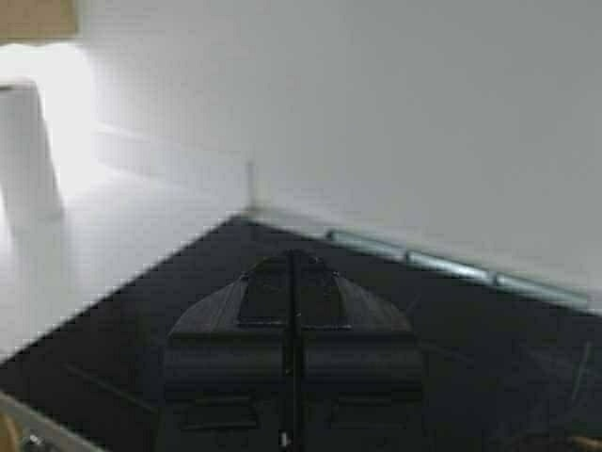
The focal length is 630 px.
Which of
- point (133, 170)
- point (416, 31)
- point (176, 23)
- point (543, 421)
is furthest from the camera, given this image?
point (133, 170)

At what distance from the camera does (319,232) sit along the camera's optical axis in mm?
1059

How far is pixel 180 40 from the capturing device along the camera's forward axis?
1044mm

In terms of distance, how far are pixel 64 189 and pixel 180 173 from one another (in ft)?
0.773

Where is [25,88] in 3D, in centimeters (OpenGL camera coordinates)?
(-43.0, 24.6, -98.2)

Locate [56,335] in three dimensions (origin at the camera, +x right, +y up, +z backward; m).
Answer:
(-0.315, -0.115, -0.812)

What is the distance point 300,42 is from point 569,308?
55.4 centimetres

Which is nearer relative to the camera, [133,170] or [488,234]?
[488,234]

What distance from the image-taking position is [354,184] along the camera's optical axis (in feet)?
3.352

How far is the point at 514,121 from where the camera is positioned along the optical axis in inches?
34.19

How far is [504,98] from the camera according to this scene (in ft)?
2.820

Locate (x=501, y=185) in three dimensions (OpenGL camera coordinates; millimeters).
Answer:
(290, 89, -916)

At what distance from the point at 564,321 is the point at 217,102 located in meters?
0.643

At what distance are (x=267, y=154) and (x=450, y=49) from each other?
352 millimetres

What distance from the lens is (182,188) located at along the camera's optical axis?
46.28 inches

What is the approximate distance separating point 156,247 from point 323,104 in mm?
348

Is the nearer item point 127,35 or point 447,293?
point 447,293

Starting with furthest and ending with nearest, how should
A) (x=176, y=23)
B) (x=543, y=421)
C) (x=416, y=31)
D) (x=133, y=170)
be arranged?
(x=133, y=170)
(x=176, y=23)
(x=416, y=31)
(x=543, y=421)

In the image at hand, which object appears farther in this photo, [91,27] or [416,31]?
[91,27]

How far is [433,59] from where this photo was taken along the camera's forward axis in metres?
0.879

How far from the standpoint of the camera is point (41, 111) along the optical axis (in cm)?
102.8

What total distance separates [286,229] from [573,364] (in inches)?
19.35

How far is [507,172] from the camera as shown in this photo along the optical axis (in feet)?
2.966
